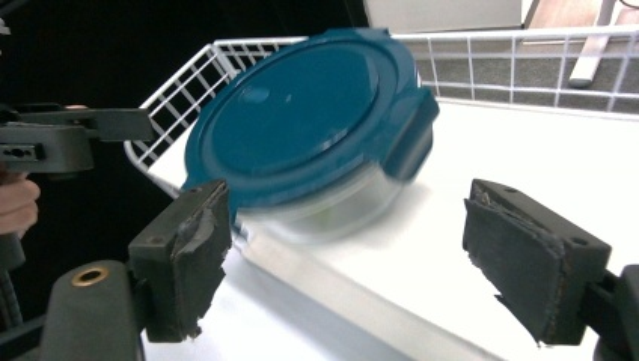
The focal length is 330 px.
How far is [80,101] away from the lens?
1019 millimetres

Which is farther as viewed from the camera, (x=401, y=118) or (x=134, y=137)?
(x=134, y=137)

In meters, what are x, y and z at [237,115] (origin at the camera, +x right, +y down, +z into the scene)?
(-0.053, -0.042, 0.212)

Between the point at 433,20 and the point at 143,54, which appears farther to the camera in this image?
the point at 433,20

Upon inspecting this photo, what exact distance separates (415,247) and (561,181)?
94 mm

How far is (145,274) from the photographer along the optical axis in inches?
2.62

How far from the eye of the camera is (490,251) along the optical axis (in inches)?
3.36

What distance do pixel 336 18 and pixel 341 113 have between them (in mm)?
1418

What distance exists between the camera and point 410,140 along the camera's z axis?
0.153 meters

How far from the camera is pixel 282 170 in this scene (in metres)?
0.163

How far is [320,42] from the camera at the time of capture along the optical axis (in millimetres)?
231

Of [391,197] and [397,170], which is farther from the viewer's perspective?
[391,197]

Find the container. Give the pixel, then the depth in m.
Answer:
(302, 119), 0.182 m

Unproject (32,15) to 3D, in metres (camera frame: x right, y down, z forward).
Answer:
(-0.766, -0.441, 0.873)

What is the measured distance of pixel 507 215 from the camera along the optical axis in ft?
0.258

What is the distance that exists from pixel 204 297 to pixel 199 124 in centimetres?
16.9

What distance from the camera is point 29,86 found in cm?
91.7

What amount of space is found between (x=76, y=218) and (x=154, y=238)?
4.289ft
